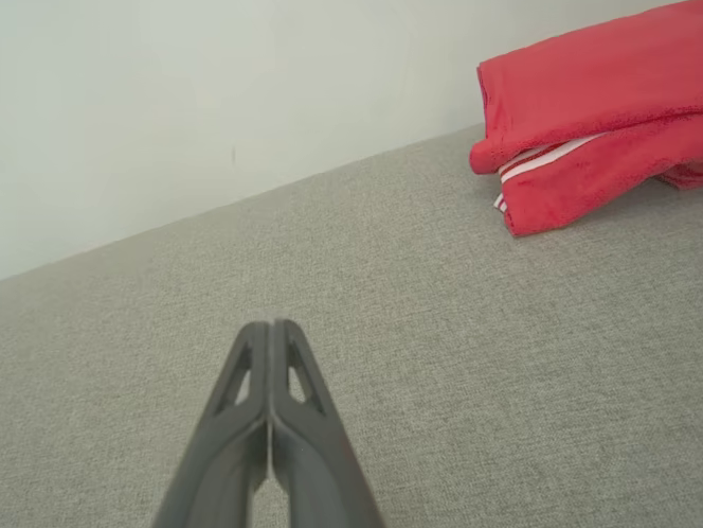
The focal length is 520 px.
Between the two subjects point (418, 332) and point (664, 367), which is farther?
point (418, 332)

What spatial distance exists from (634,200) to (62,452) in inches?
13.16

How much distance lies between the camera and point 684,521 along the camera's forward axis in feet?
0.545

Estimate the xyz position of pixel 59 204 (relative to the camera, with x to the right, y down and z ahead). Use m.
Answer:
(-0.379, -0.080, 0.642)

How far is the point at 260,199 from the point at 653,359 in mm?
333

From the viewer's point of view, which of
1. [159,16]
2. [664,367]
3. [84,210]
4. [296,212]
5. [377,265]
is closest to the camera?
[664,367]

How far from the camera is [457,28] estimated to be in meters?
0.586

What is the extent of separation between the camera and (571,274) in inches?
10.40

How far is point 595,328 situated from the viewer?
234 mm

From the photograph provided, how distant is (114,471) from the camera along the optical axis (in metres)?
0.229

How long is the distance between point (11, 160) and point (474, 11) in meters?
0.564

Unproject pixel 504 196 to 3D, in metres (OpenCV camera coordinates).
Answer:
(0.083, -0.037, 0.304)

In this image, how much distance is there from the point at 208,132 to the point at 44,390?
0.399 metres

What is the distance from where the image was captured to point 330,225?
0.368m

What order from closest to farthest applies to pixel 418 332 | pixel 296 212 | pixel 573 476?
pixel 573 476
pixel 418 332
pixel 296 212

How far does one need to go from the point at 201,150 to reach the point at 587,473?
0.555m

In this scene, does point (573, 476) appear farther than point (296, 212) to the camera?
No

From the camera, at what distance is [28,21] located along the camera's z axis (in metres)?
0.545

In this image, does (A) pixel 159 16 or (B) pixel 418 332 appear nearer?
(B) pixel 418 332

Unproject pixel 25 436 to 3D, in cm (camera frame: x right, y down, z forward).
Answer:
(-18.4, 9.6, 26.3)

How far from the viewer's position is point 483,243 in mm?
301

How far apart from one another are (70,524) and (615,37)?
16.34 inches

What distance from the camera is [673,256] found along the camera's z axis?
25.9 centimetres
